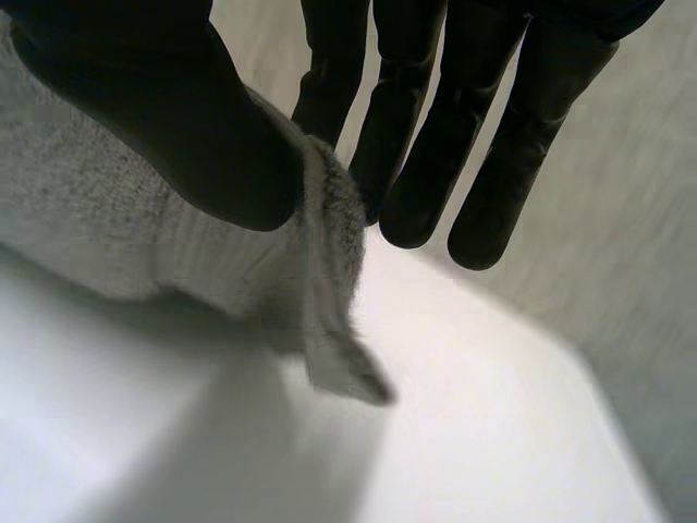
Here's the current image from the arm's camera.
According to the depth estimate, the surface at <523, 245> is 62.0 cm from the camera.
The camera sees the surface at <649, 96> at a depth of 53.1 cm.
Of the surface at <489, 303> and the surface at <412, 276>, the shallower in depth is the surface at <412, 276>.
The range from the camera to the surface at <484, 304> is 59.3 cm.
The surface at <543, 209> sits 60.0 cm from the camera.
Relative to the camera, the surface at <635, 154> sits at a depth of 55.1 cm.
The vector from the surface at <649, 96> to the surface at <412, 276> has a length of 37.3 cm.
